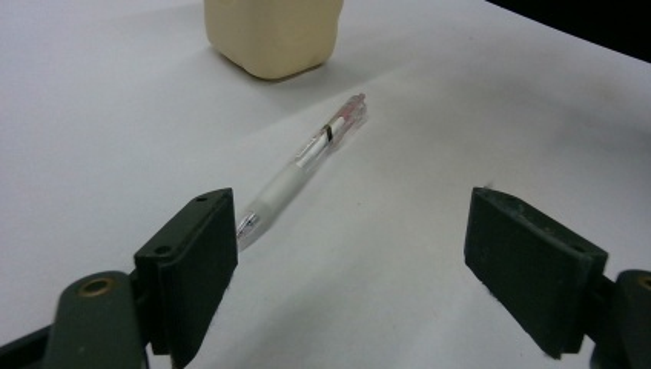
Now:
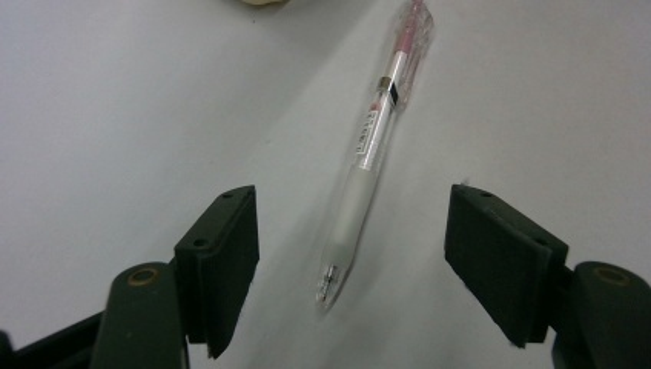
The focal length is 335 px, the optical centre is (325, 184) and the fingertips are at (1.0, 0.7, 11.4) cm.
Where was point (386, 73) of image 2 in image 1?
[328, 123]
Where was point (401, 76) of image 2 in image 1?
[338, 130]
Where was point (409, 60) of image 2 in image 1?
[346, 124]
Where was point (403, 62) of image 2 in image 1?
[341, 123]
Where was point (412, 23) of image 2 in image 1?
[352, 106]
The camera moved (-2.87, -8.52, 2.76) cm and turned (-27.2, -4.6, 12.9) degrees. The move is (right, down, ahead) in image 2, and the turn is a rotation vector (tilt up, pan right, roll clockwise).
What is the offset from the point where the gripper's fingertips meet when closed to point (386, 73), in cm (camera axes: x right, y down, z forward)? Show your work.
Match in image 1: (328, 123)
Lens distortion: small
Without the rotation = (328, 123) rotated by (27.2, 4.6, -12.9) degrees = (321, -74)
Shift in y = -74 - 73 = -147 px
Pixels from centre = -74 - 184 = -258 px
Depth = (focal length × move down - pixels from centre × move ahead) / shift = (335 × (-8.52) - (-258) × 2.76) / (-147) = (-2854.2 - (-712.08)) / (-147) = -2142.12 / (-147) = 14.6 cm
Right of the camera = (x - centre x) × depth / focal length = (386 - 325) × 14.6 / 335 = 2.7 cm
Down from the camera = (y - centre y) × depth / focal length = (73 - 184) × 14.6 / 335 = -4.8 cm
From the fingertips = (right, down, depth) - fingertips = (2.7, -4.8, 14.6) - (1.0, 0.7, 11.4) = (1.7, -5.5, 3.2) cm
Is that point where the fingertips would close? no
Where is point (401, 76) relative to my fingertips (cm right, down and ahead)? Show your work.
Match in image 1: (338, 130)
Lens distortion: small
Without the rotation = (338, 130) rotated by (27.2, 4.6, -12.9) degrees = (335, -68)
Shift in y = -68 - 76 = -144 px
Pixels from centre = -68 - 184 = -252 px
Depth = (focal length × move down - pixels from centre × move ahead) / shift = (335 × (-8.52) - (-252) × 2.76) / (-144) = (-2854.2 - (-695.52)) / (-144) = -2158.68 / (-144) = 15.0 cm
Right of the camera = (x - centre x) × depth / focal length = (401 - 325) × 15.0 / 335 = 3.4 cm
Down from the camera = (y - centre y) × depth / focal length = (76 - 184) × 15.0 / 335 = -4.8 cm
From the fingertips = (right, down, depth) - fingertips = (3.4, -4.8, 15.0) - (1.0, 0.7, 11.4) = (2.4, -5.5, 3.6) cm
Is that point where the fingertips would close? no
